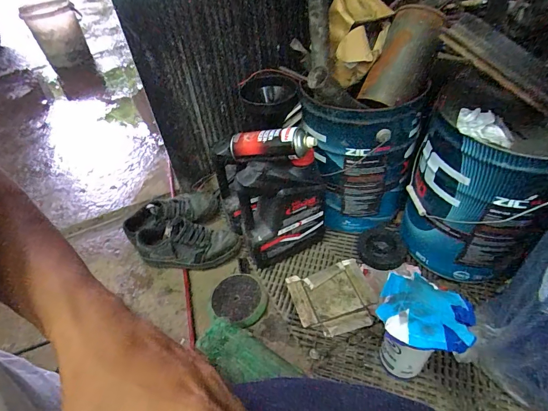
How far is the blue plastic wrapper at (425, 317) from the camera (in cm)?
55.5
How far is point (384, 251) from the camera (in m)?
0.872
